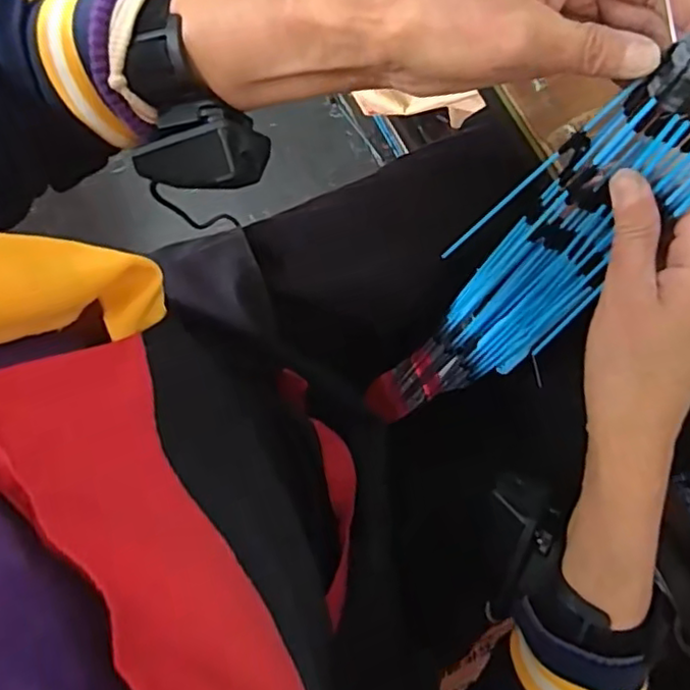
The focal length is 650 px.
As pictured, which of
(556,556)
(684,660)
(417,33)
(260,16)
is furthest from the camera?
(684,660)

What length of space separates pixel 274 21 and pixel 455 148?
223mm

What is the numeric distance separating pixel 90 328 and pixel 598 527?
23.5 cm

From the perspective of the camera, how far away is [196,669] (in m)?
0.24

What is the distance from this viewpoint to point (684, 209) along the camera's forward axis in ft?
0.87

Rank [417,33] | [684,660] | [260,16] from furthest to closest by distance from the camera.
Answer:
[684,660], [260,16], [417,33]

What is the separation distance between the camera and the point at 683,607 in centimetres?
102.4

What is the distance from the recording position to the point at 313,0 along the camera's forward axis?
26.4cm

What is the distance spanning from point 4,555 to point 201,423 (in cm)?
11.6

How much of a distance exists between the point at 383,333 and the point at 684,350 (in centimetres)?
24.5

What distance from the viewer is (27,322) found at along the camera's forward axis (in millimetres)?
256

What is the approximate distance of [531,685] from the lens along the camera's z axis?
327 mm

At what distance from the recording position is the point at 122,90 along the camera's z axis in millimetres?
313

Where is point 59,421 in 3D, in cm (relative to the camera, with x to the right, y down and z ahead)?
(-9.8, 2.4, 25.6)

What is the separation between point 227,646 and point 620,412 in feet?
0.58

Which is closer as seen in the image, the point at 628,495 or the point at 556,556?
the point at 628,495

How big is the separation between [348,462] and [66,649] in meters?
0.27

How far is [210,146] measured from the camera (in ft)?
1.02

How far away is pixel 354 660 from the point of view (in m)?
0.46

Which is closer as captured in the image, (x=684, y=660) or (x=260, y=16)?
(x=260, y=16)

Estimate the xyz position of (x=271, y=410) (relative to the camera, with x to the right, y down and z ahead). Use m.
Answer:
(-0.049, 0.043, 0.493)

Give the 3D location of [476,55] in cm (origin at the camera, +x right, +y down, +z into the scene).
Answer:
(5.2, -11.5, 24.0)

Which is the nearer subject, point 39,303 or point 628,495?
point 39,303
